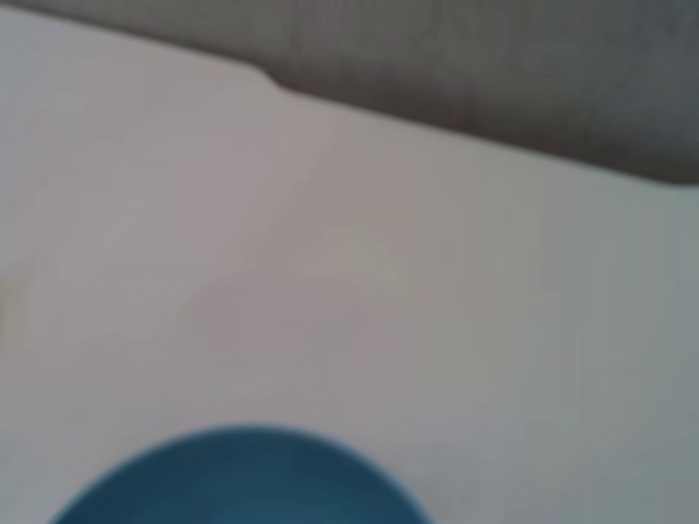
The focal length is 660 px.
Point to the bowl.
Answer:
(235, 480)

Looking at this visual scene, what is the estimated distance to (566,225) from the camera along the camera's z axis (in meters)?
0.429

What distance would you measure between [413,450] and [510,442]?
0.155ft

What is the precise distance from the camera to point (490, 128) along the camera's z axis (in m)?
0.537

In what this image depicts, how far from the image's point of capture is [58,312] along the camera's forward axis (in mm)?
375

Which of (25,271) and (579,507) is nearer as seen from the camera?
(579,507)

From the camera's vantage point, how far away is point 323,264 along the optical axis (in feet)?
1.323

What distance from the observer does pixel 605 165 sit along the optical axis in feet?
1.685

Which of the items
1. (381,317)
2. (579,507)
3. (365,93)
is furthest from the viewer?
(365,93)

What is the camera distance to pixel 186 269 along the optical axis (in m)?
0.399

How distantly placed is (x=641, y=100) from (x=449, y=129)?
14.8cm

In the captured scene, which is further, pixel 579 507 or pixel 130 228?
pixel 130 228

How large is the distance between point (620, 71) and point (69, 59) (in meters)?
0.445

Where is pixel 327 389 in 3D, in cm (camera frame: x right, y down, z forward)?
(-1.5, 6.5, 34.0)

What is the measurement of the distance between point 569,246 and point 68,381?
0.981ft

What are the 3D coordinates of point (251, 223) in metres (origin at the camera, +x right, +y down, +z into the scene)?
(-0.068, -0.026, 0.429)

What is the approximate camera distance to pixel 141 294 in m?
0.385

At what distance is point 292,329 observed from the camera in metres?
0.367
